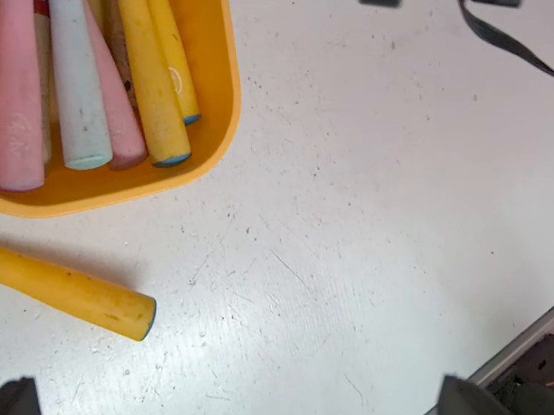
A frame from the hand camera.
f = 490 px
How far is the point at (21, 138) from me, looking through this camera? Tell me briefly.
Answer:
The point at (21, 138) sits 233 millimetres from the camera.
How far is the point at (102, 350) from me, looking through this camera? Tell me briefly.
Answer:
The point at (102, 350) sits 326 millimetres from the camera.
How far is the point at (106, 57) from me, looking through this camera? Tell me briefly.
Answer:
The point at (106, 57) sits 277 millimetres from the camera.
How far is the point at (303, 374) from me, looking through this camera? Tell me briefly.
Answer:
The point at (303, 374) sits 423 millimetres from the camera.
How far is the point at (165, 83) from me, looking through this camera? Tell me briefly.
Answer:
The point at (165, 83) sits 284 millimetres from the camera.
